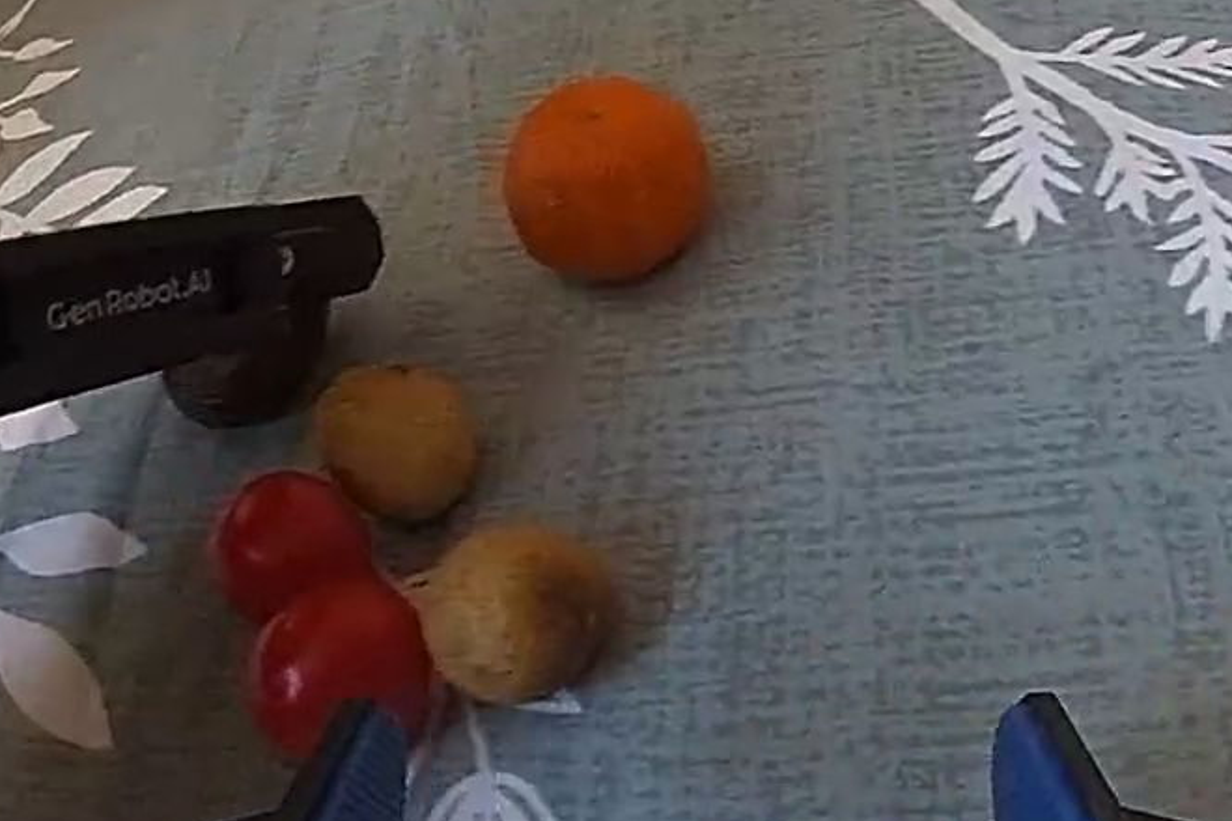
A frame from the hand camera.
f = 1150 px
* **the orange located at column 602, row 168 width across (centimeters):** 3.8
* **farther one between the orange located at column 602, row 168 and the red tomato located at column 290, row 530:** orange
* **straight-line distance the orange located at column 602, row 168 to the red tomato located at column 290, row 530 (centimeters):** 8.4
